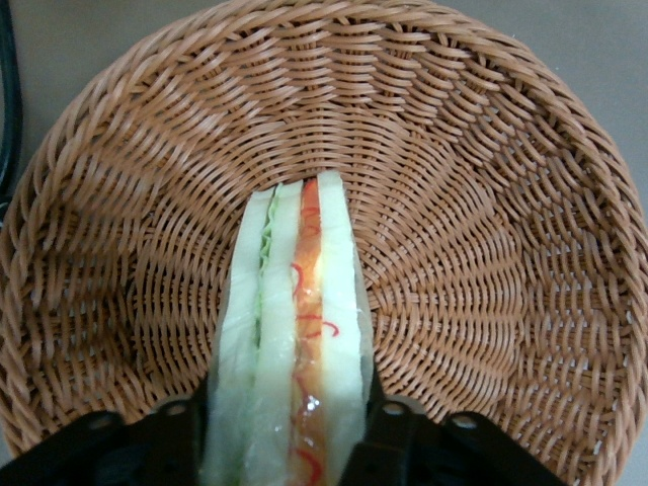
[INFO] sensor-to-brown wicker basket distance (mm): 213
